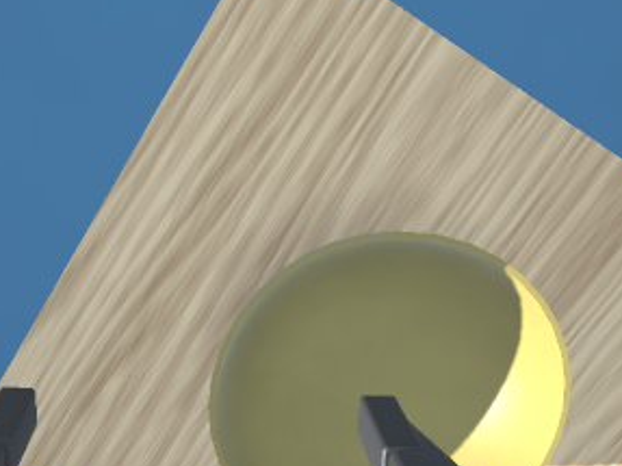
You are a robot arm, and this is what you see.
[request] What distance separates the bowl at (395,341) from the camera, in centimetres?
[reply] 42.0
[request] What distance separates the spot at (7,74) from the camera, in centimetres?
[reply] 36.0
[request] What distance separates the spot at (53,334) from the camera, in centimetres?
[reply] 39.3
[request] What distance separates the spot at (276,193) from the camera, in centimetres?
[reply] 39.5
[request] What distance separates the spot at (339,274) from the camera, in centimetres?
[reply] 39.7
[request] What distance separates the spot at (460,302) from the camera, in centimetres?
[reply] 40.5
